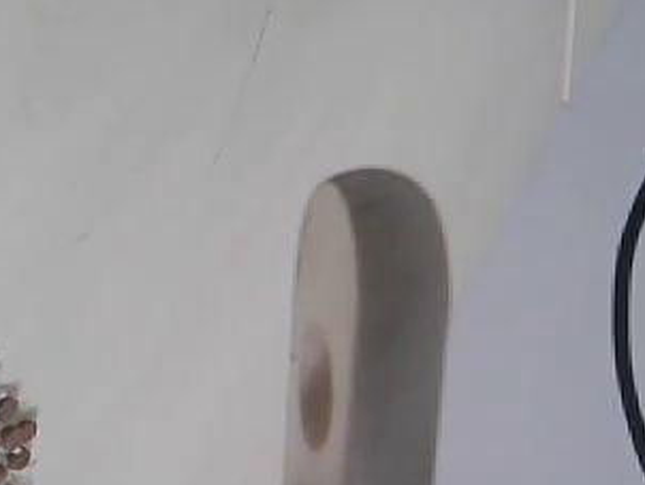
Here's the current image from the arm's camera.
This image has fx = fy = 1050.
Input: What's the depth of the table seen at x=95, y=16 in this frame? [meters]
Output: Depth: 0.314 meters.
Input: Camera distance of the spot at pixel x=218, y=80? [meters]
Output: Approximately 0.384 meters.
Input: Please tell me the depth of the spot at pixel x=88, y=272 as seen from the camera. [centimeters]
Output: Close to 34.6 centimeters.
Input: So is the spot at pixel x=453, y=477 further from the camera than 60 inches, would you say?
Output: no
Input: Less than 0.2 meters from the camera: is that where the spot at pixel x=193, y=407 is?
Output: no
